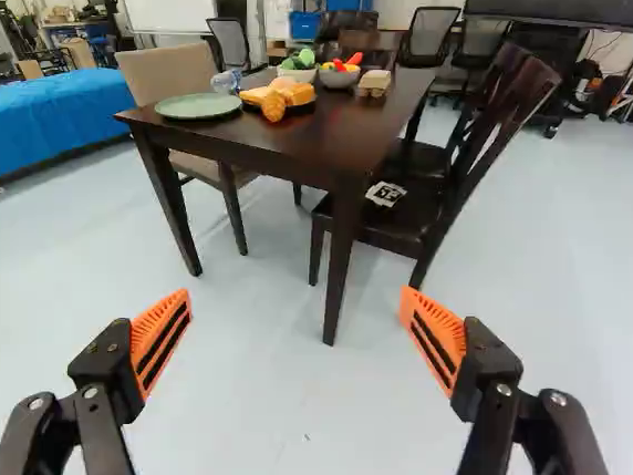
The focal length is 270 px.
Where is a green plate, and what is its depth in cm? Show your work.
Position in the image: (199, 104)
Opposite edges: (155, 106), (240, 106)
Span in the image = 240 − 155 = 85 px
Actual span ≈ 25.6 cm
Distance from the camera = focal length × actual span ÷ span in the image = 270 × 25.6 ÷ 85 = 81.3 cm
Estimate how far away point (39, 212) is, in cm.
163.6
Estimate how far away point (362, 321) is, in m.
1.058
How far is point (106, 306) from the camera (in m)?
1.107
